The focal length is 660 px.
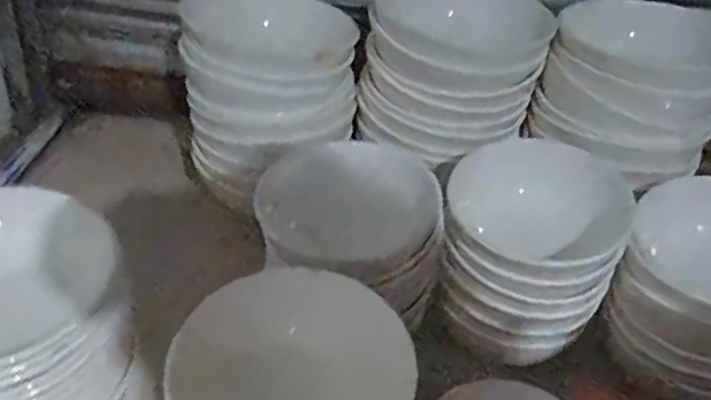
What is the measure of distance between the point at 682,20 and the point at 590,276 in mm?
406

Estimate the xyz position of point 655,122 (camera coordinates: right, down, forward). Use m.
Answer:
(0.270, -0.070, 0.595)

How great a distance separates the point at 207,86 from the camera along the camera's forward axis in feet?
2.176

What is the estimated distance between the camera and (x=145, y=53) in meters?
0.866

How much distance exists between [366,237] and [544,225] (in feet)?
0.529

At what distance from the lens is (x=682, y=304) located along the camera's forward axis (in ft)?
1.676

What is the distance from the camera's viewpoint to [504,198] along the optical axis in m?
0.599

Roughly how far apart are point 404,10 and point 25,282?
512 mm

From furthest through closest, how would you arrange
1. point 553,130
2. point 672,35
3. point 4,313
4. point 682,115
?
1. point 672,35
2. point 553,130
3. point 682,115
4. point 4,313

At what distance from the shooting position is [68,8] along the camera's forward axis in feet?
2.707

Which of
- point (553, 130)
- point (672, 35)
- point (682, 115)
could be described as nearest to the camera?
point (682, 115)

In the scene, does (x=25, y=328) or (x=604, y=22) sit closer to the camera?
(x=25, y=328)

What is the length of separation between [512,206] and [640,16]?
1.111 ft

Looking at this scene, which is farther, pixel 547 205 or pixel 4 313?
pixel 547 205

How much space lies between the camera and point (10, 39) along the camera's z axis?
2.701 feet

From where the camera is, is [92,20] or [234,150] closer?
[234,150]

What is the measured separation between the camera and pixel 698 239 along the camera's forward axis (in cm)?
60.6

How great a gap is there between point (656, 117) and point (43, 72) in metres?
0.732

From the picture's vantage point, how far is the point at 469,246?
54.2cm

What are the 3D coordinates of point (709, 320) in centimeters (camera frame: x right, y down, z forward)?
(27.1, 9.2, 50.6)

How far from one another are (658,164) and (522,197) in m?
0.139

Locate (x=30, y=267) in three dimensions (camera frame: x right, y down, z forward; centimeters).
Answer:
(-20.4, 4.2, 41.4)

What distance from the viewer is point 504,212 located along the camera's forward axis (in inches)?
23.62
